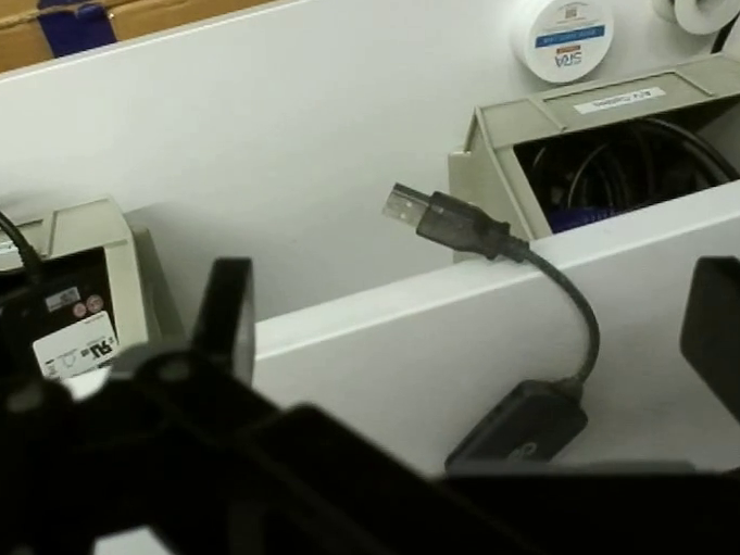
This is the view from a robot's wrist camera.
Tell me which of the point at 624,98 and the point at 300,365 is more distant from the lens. The point at 624,98
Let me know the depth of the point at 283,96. Approximately 55.1 centimeters
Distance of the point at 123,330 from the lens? Approximately 41.9 centimeters
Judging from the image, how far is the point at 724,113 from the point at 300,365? Approximately 41.7 centimeters
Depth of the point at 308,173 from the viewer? Approximately 58.5 centimeters
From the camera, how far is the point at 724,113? Approximately 55.0 centimeters
